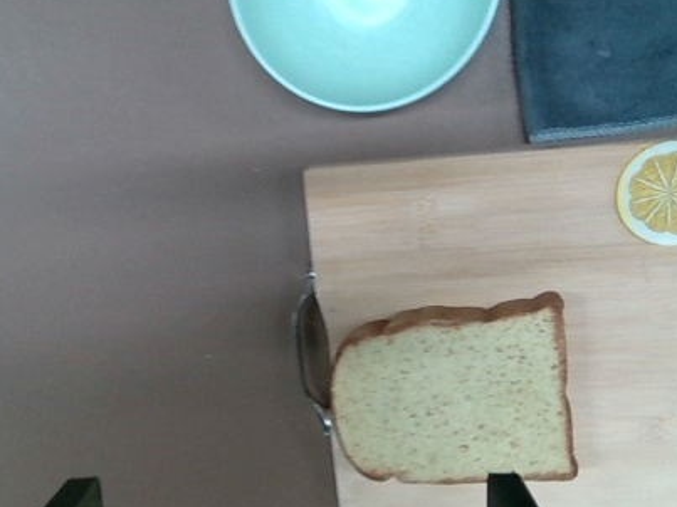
farther from lens, the spot at column 128, row 469 or the spot at column 474, row 61:
the spot at column 128, row 469
depth reading for the spot at column 2, row 114:
410mm
the spot at column 493, row 103 → the spot at column 622, row 150 length:
75mm
distance from camera to the spot at column 509, row 370:
381mm
the spot at column 493, row 103 camera range:
370mm
the spot at column 398, row 294 z distance from camera:
397mm
distance camera to the spot at column 622, row 150:
355mm
